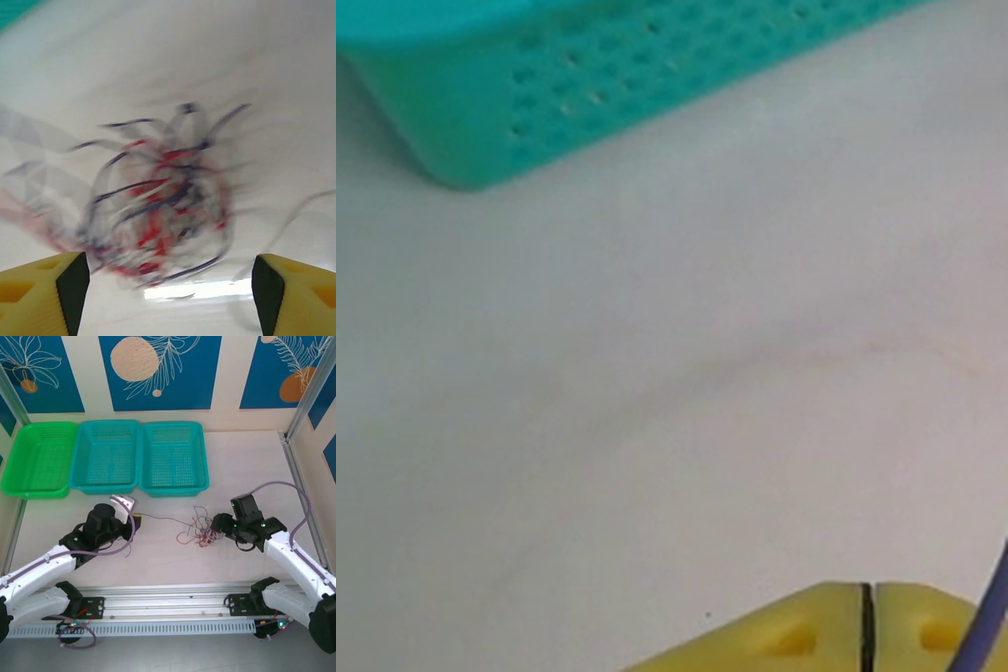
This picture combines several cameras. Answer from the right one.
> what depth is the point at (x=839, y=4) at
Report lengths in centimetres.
about 29.2 centimetres
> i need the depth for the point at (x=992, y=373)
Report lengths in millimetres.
about 274 millimetres
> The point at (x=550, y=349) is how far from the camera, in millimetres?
about 274 millimetres
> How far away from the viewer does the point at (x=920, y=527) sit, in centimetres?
about 25.4 centimetres
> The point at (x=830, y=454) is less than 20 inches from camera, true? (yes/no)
yes
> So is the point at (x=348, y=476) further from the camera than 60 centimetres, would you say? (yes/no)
no
